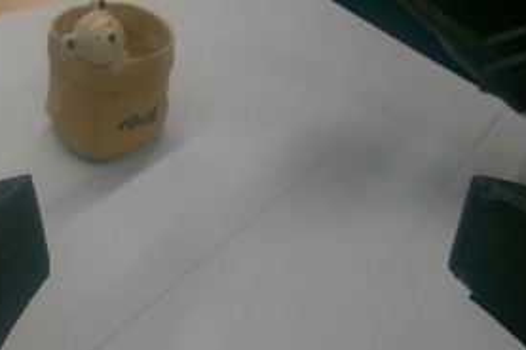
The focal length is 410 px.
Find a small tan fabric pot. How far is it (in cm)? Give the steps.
Pixel: (105, 105)
Opposite edges: (50, 80), (168, 83)
Size in the image = √((168 - 50)² + (83 - 80)²) = 118 px
Physical size ≈ 7.4 cm
Distance = focal length × physical size / size in the image = 410 × 7.4 / 118 = 25.7 cm
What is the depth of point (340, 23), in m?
0.506
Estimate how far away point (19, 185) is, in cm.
7.8
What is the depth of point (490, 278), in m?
0.079
